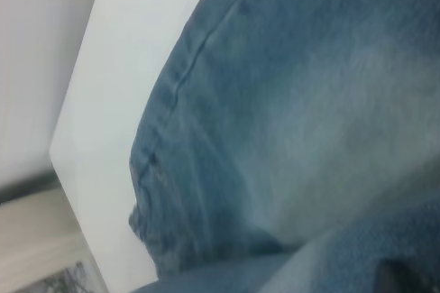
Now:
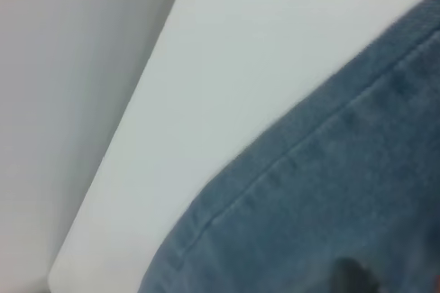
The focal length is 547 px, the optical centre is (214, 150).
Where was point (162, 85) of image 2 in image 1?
out of view
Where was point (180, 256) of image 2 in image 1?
[174, 92]
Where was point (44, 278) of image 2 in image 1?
[45, 152]
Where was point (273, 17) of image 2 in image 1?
out of view
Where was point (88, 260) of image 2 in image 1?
[86, 123]
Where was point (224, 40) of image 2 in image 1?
out of view
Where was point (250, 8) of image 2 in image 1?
out of view
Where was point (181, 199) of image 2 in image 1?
[174, 28]
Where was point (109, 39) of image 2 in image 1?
out of view
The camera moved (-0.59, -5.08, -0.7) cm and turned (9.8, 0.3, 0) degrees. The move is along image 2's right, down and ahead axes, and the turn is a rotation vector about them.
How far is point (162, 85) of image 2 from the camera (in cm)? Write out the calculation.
In image 1: out of view, so can't triangulate
Depth ≈ 34.2 cm
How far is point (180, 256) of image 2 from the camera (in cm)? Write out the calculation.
In image 1: (174, 92)
Lens distortion: small
With the camera's turn undone = (174, 92) rotated by (-9.8, -0.3, 0) degrees = (171, 186)
Shift in y = 186 − 256 = -70 px
Pixels from centre = 186 − 150 = 36 px
Depth = (focal length × move down − pixels from centre × move ahead) / shift = (547 × (-5.08) − 36 × (-0.7)) / (-70) = (-2778.76 − (-25.2)) / (-70) = -2753.56 / (-70) = 39.3 cm
